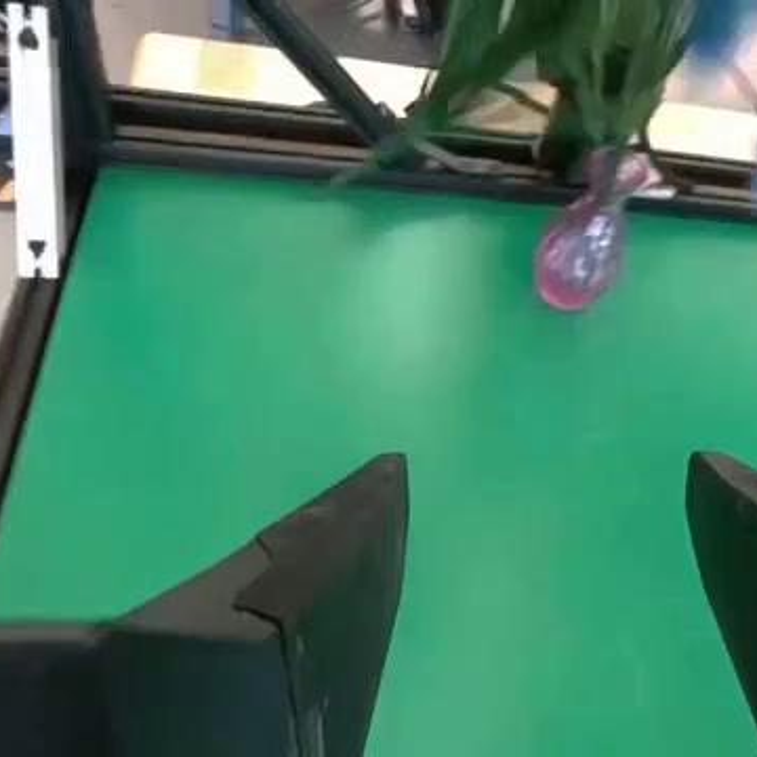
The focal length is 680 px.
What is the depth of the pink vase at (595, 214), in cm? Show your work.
Actual size ≈ 10.8 cm
Opposite edges: (559, 307), (620, 152)
Size in the image = √((620 - 559)² + (307 - 152)²) = 167 px
Depth = focal length · actual size / size in the image = 680 · 10.8 / 167 = 44.0 cm
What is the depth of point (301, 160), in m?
0.492
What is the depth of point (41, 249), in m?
0.400
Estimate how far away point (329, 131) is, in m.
0.521
